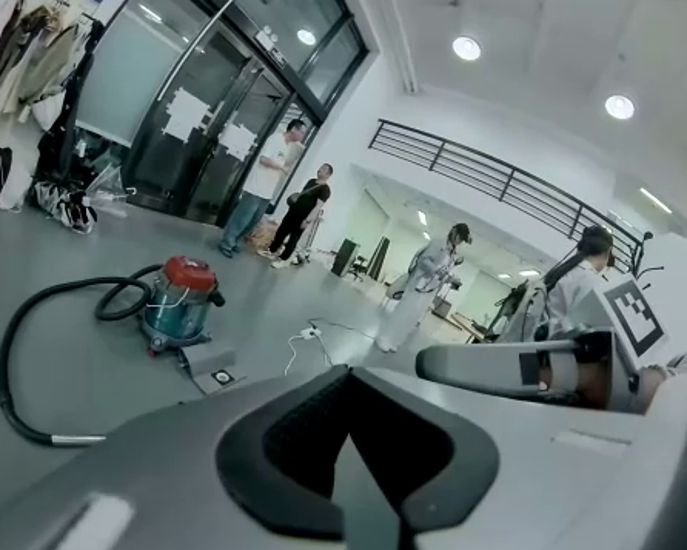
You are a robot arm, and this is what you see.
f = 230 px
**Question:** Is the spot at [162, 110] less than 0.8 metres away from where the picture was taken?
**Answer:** No

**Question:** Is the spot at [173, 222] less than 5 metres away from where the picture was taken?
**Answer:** Yes

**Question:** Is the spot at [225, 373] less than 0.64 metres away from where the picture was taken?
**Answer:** No

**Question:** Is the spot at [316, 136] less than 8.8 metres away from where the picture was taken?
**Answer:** Yes

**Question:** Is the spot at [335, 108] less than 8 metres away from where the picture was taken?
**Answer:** Yes

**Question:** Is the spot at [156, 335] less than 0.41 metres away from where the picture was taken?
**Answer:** No

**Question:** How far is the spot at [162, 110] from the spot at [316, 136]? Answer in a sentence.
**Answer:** I'd say 2.74 metres.

